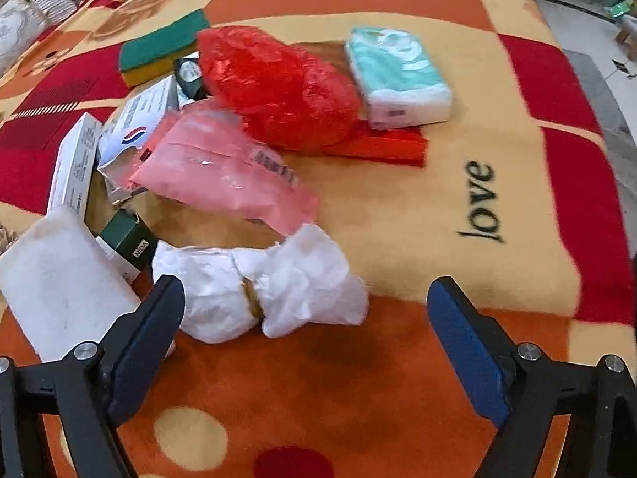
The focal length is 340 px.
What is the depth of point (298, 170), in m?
0.194
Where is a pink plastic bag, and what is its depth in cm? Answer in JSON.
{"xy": [220, 168], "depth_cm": 15.4}
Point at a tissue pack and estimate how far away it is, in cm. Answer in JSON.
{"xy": [399, 74], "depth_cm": 19.5}
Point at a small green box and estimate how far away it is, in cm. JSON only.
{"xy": [126, 242], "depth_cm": 16.0}
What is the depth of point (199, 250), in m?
0.142
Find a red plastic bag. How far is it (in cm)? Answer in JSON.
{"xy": [281, 85], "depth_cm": 14.9}
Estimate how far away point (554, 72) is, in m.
0.213
